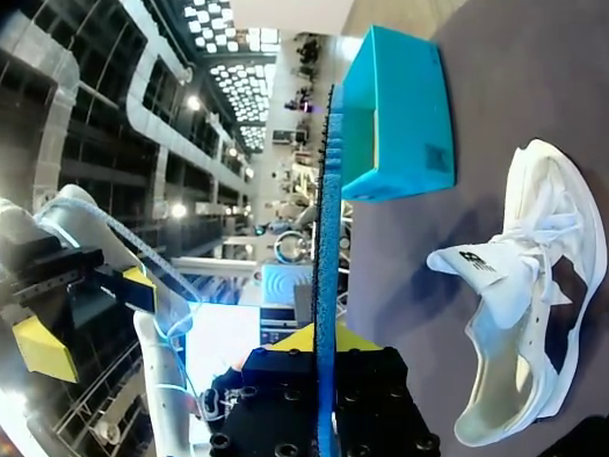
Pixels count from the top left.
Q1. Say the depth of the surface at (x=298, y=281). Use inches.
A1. 128.5 in

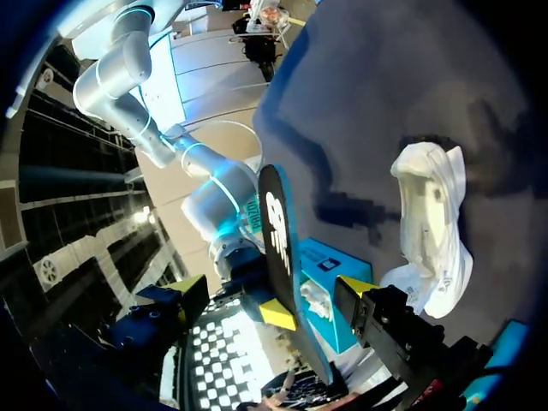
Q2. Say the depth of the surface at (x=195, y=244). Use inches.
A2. 87.4 in

